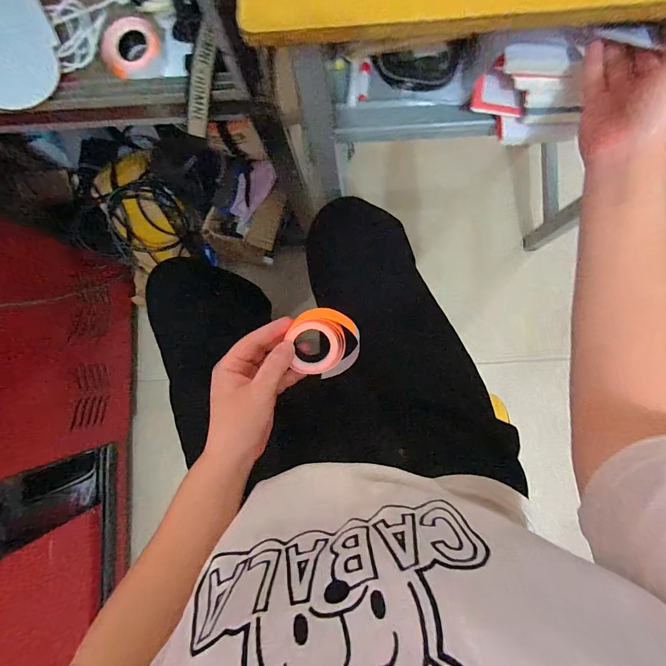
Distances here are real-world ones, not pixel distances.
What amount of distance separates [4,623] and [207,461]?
74.7cm

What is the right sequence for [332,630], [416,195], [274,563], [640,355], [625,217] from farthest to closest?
[416,195]
[625,217]
[640,355]
[274,563]
[332,630]

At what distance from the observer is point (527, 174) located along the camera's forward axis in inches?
38.32

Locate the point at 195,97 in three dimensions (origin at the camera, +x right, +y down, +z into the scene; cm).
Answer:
(-15.3, -26.2, 39.3)

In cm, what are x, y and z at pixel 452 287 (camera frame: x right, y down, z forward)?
(31.0, -11.7, 91.6)

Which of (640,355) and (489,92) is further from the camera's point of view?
(489,92)

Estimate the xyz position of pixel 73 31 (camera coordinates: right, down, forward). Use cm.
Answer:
(-30.6, -35.6, 41.7)

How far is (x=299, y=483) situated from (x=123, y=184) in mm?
742

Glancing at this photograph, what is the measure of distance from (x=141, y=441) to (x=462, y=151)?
4.069 ft

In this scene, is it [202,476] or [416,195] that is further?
[416,195]

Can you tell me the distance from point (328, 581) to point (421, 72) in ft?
1.704

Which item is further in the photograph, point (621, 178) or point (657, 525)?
point (621, 178)

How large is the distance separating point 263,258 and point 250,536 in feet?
2.261

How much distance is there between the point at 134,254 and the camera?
2.698ft

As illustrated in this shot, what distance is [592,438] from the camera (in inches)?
11.47

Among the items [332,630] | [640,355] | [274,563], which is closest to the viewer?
[332,630]

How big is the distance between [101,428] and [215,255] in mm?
535

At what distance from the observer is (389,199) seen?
1.032m

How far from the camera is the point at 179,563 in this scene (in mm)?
310

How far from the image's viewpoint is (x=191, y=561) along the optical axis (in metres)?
0.313

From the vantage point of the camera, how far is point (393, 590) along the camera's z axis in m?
0.193

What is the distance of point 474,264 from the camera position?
37.08 inches

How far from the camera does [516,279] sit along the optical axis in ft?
3.060
